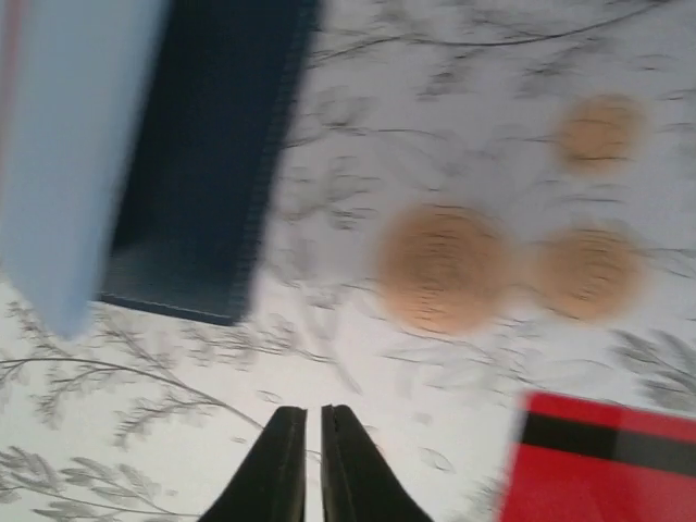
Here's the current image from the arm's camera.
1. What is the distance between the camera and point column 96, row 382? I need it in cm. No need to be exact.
Around 16 cm.
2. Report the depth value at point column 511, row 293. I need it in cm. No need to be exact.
It's roughly 14 cm from the lens.
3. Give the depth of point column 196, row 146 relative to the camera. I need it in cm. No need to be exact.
14 cm.
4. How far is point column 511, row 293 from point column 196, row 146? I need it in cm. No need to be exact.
Looks like 10 cm.
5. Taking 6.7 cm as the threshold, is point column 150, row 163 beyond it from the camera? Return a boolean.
true
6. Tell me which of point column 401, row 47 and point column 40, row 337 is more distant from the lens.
Point column 40, row 337 is more distant.
